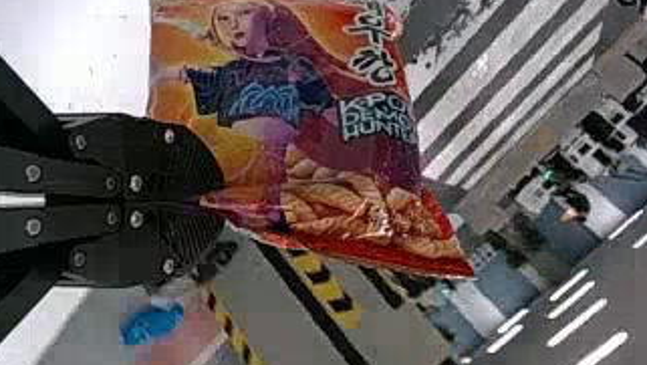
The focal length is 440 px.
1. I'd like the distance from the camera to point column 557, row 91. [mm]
5091 mm
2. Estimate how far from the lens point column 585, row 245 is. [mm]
11386 mm
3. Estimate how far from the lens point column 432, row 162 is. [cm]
390.4 cm
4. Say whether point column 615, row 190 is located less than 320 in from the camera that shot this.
No
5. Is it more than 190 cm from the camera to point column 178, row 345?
Yes
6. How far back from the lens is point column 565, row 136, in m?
7.130 m
